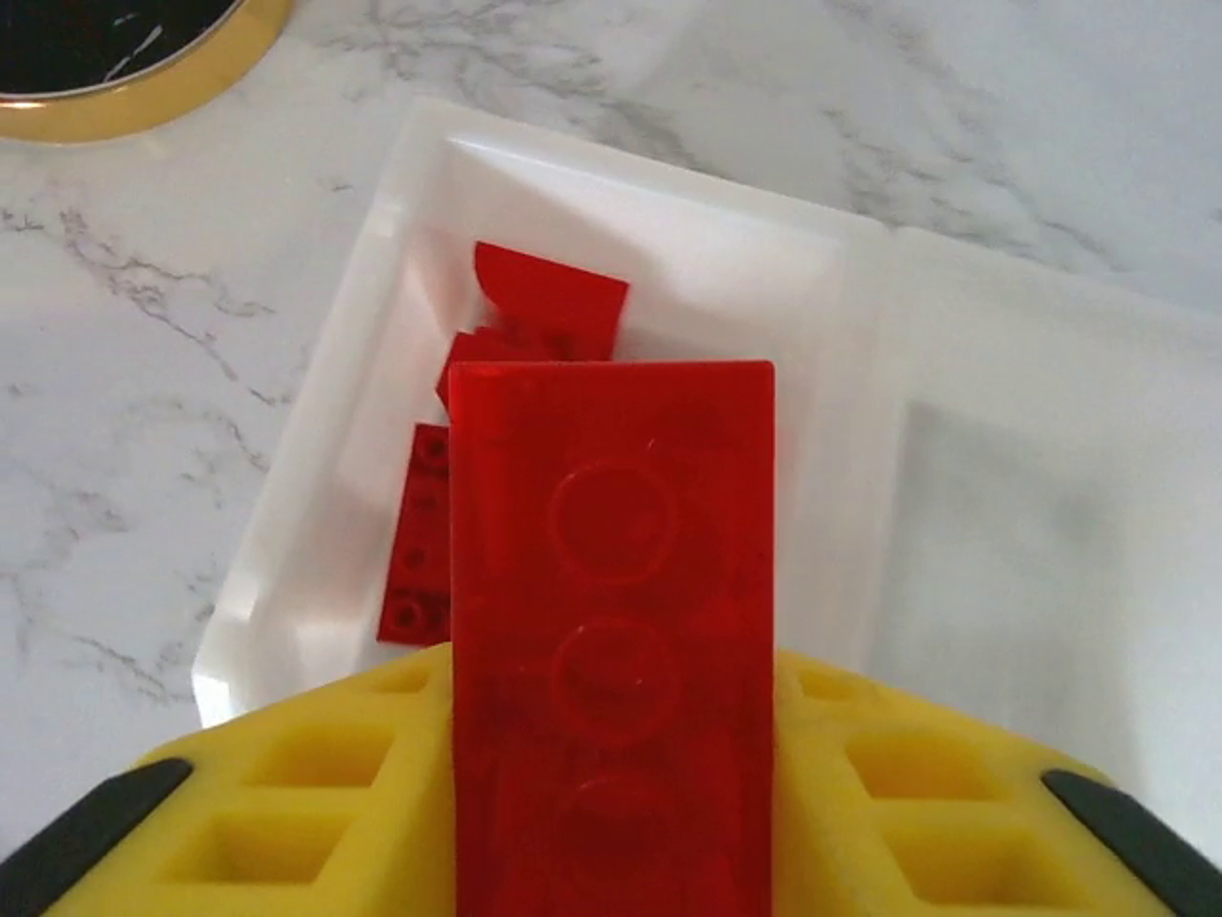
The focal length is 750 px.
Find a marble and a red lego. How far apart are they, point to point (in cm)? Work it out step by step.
Marble: pixel (1045, 132), depth ≈ 28.3 cm
Red lego: pixel (613, 482), depth ≈ 7.1 cm
Difference across the image ≈ 20.9 cm
Depth difference = 28.3 - 7.1 = 21.2 cm
Distance = √(difference across the image² + depth difference²) = √(20.9² + 21.2²) = 29.8 cm
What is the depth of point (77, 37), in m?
0.243
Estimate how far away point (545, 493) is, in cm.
7.2
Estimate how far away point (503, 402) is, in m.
0.071
